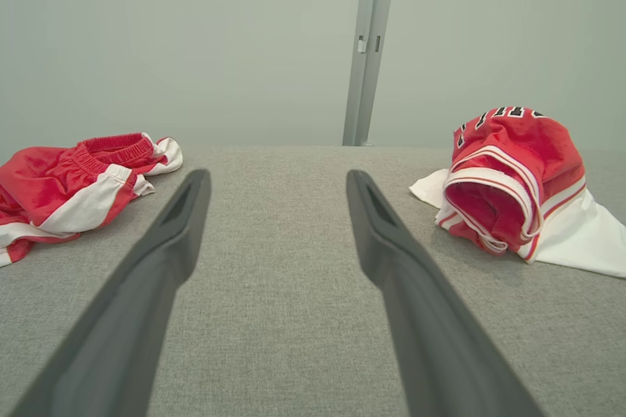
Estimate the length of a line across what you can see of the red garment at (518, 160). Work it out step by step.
Actual size ≈ 14.0 cm
Edge pixels: (478, 245), (541, 114)
Size in pixels = sqrt((541 - 478)^2 + (245 - 114)^2) = 145 px
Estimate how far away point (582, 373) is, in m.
0.219
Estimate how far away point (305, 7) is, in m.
0.734
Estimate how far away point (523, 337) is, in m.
0.240
